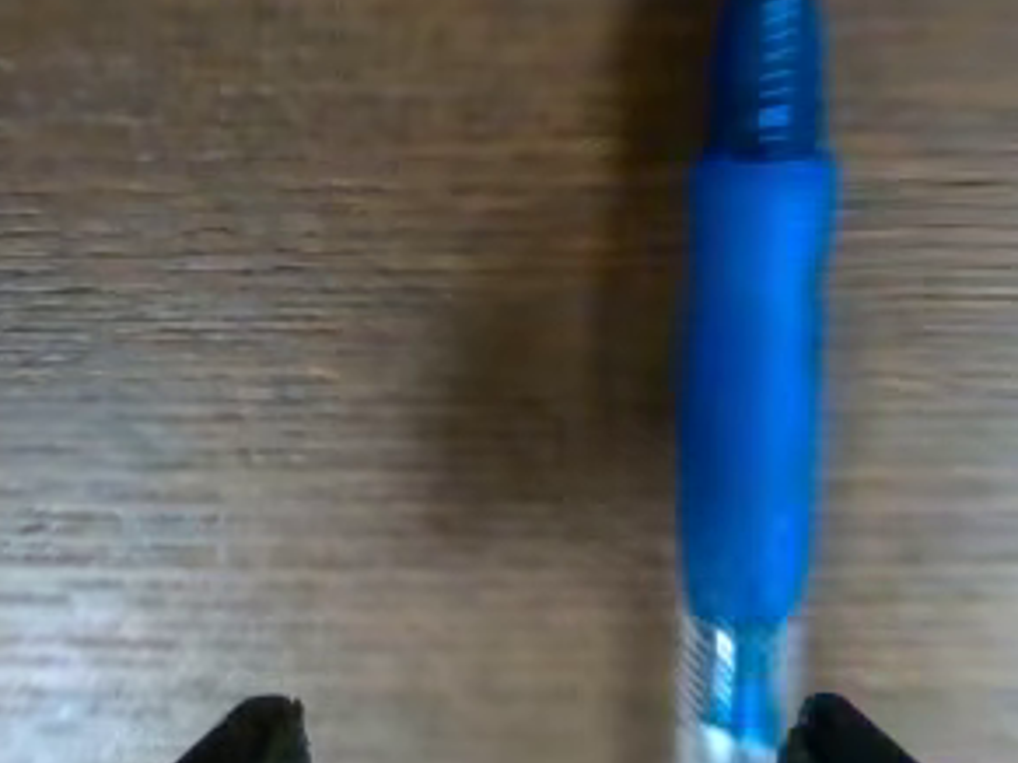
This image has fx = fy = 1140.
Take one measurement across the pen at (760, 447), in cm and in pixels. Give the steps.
Real size ≈ 1.1 cm
Opposite edges: (679, 443), (815, 451)
Size in the image = √((815 − 679)² + (451 − 443)²) = 136 px
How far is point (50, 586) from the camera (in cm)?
11.4
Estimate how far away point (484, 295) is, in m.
0.099
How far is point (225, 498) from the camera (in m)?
0.109
